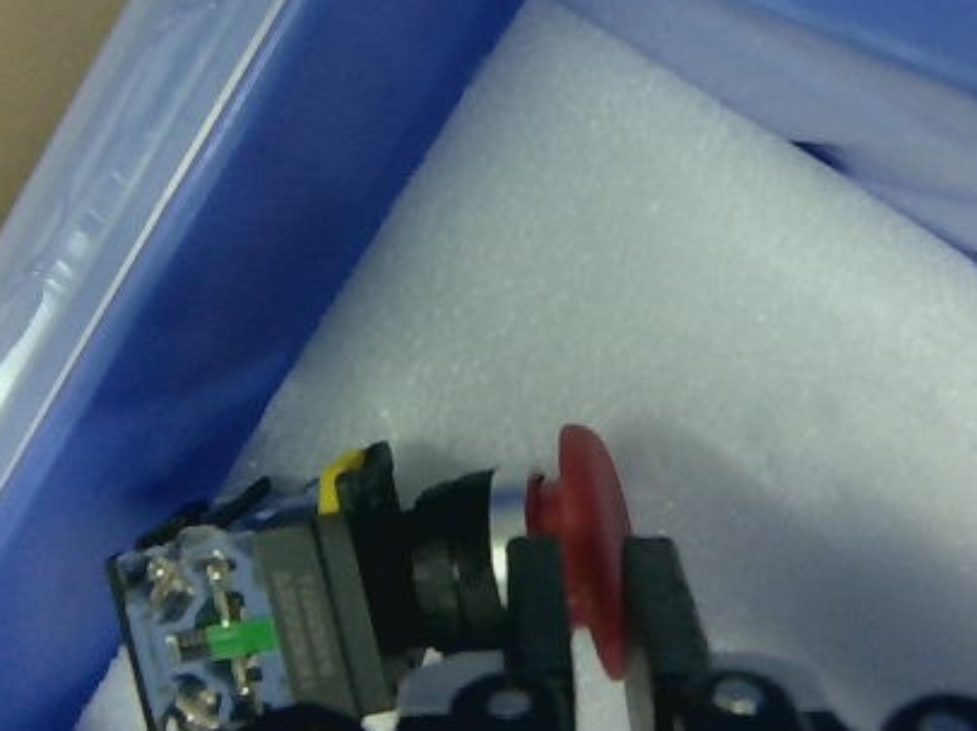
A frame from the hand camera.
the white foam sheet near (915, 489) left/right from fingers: Right by 6 cm.
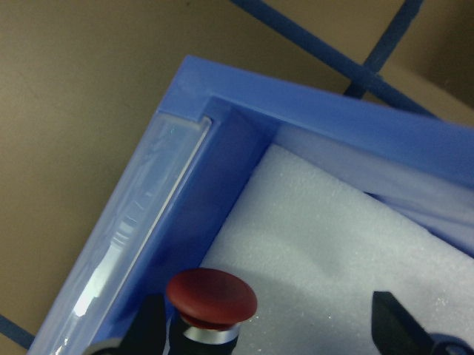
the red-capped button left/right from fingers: Left by 2 cm.
